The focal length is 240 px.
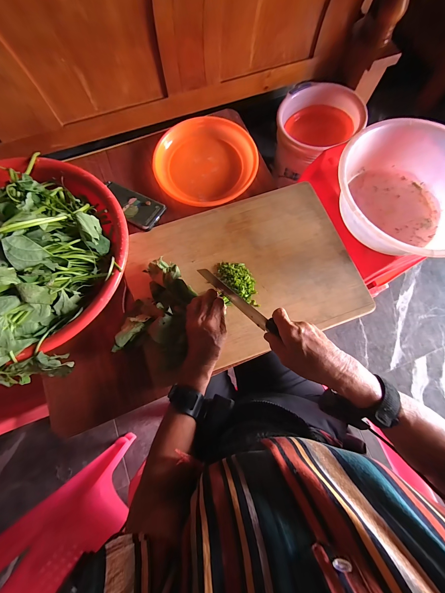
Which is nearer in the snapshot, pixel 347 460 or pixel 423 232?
pixel 347 460

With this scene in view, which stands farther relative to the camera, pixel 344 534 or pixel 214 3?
pixel 214 3

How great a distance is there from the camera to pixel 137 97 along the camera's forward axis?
726 mm

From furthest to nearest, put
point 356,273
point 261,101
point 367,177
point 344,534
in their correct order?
point 261,101 > point 367,177 > point 356,273 > point 344,534

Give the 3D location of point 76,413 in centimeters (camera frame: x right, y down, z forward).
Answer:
(-25.3, 20.2, 40.8)

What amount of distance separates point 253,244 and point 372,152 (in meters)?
0.322

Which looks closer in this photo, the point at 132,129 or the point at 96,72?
the point at 96,72

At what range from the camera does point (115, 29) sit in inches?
22.67

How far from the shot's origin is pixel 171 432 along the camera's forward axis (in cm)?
34.3

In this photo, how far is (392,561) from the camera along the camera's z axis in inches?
6.12

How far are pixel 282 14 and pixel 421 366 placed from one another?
1.271m

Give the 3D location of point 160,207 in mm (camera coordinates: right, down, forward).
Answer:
(-132, -189, 503)

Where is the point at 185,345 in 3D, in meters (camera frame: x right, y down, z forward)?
(-0.065, 0.086, 0.416)

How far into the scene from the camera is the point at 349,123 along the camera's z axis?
859 mm

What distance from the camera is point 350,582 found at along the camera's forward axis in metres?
0.151

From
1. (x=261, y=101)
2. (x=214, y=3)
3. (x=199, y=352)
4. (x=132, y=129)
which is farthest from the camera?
(x=261, y=101)

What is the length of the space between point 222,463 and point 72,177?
50.6 centimetres

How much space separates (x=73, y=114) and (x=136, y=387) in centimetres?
81.3

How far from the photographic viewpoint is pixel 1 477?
2.364 feet

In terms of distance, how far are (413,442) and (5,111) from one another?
3.648 ft

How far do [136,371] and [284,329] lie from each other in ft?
0.917

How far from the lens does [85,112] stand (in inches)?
28.11

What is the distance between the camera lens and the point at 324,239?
0.496m
